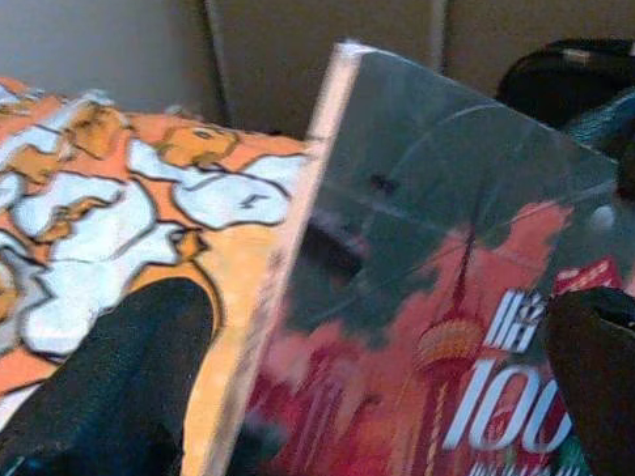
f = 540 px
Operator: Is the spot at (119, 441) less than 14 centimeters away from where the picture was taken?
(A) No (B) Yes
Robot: B
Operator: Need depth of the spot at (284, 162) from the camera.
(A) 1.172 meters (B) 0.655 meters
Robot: B
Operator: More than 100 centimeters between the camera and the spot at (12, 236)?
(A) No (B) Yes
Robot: A
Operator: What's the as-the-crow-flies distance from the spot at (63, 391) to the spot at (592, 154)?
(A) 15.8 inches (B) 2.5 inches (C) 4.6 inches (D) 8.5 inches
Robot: C
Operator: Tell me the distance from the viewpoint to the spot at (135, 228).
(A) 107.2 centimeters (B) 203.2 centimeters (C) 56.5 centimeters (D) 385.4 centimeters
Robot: C
